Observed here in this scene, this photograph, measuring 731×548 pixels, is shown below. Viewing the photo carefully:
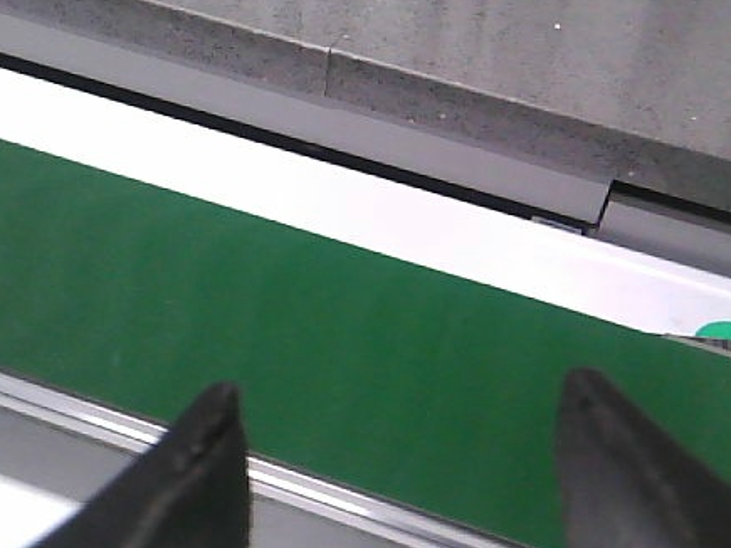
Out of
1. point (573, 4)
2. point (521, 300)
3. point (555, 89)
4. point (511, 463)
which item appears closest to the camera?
point (511, 463)

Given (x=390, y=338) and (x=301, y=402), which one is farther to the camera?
(x=390, y=338)

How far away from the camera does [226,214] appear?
0.46 meters

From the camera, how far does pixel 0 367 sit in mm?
355

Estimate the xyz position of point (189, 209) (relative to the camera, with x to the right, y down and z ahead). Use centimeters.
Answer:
(-9.6, -3.6, 45.4)

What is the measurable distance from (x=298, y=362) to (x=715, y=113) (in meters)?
0.39

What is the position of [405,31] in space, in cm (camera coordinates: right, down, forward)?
(3.1, -18.6, 62.1)

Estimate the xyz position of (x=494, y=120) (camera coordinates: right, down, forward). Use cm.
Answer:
(9.1, -10.7, 57.0)

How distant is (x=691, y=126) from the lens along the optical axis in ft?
1.87

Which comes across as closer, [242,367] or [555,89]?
[242,367]

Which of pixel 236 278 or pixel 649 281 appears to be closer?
pixel 236 278

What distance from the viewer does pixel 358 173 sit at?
2.064 feet

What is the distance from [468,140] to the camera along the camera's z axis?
59.6 centimetres

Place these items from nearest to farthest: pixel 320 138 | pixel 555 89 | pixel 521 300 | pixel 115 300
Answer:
1. pixel 115 300
2. pixel 521 300
3. pixel 555 89
4. pixel 320 138

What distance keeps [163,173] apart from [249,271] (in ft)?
0.65

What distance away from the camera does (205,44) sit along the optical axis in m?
0.60

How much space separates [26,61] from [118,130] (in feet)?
0.37

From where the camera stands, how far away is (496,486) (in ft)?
1.12

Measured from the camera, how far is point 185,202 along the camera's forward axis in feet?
1.51

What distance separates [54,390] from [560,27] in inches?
20.01

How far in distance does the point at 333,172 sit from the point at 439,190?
0.08 meters

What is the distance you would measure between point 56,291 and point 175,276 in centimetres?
5.4

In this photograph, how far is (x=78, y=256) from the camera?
41.4 cm
